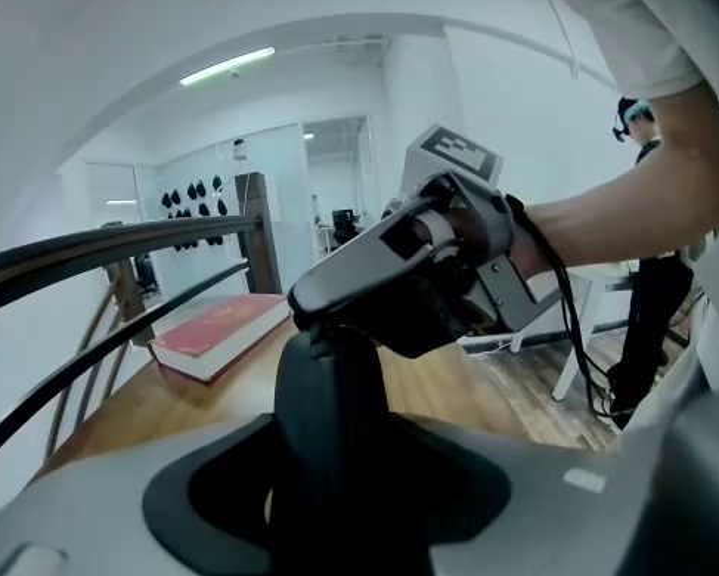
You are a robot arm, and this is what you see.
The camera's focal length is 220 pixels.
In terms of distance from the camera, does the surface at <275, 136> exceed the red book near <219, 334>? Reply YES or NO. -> YES.
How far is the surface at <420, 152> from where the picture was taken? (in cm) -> Maybe 13.8 centimetres.
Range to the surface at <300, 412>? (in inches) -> About 3.5 inches.
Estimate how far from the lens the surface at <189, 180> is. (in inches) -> Estimated at 103.3 inches.
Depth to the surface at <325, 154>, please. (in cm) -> The camera is 409.6 centimetres from the surface at <325, 154>.
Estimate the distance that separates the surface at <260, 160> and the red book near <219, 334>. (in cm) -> They're about 317.4 centimetres apart.
